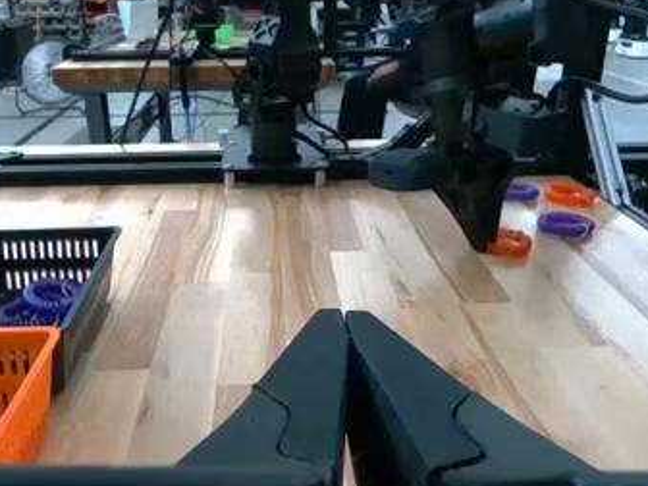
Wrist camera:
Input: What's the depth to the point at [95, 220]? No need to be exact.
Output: 64 centimeters
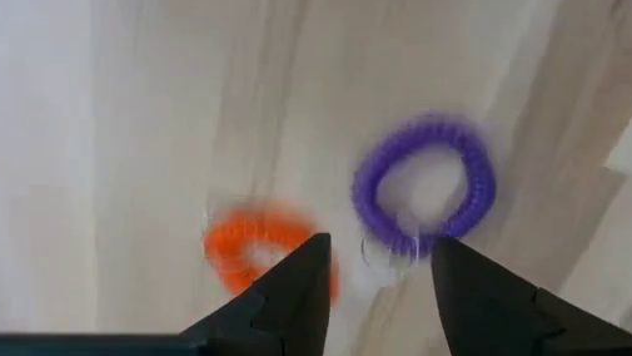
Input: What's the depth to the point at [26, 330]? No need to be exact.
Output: 22 centimeters
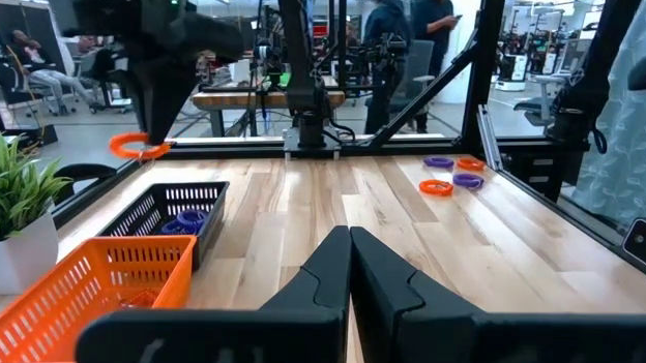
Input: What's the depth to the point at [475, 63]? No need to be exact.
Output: 76 centimeters
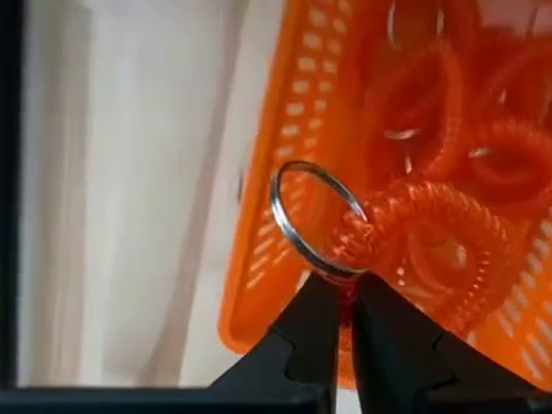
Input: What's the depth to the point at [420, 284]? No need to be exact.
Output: 17 centimeters
